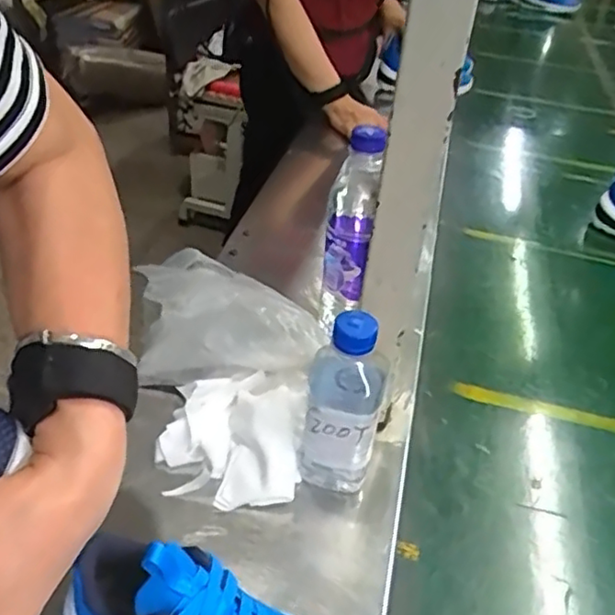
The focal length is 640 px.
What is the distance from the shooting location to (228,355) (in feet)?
1.94

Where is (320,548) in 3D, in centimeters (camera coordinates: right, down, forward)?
(1.0, 18.4, 49.1)

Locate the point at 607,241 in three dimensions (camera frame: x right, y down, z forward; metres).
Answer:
(0.436, -0.096, 0.934)

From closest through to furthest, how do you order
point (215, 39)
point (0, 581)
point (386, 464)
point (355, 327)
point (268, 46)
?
point (0, 581)
point (355, 327)
point (386, 464)
point (268, 46)
point (215, 39)

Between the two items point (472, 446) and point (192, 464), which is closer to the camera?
point (192, 464)

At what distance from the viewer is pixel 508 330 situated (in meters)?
0.85

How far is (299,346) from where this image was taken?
1.899ft

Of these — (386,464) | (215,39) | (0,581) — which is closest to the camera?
(0,581)

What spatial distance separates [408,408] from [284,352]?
0.443 ft

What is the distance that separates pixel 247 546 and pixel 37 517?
0.863 ft

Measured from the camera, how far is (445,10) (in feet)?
1.29

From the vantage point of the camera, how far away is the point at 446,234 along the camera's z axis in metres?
0.95

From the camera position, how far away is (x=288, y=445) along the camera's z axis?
1.750 feet

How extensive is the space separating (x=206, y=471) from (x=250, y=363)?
4.21 inches

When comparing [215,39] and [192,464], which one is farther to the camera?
[215,39]

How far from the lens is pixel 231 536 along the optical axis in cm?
49.4

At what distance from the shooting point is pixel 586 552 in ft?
1.74

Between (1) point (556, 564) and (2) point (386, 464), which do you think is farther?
(2) point (386, 464)

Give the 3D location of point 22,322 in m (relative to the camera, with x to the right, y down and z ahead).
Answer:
(-0.140, 0.007, 0.316)

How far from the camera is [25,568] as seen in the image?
0.820 ft

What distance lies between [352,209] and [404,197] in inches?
6.80

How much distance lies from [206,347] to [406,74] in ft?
1.01
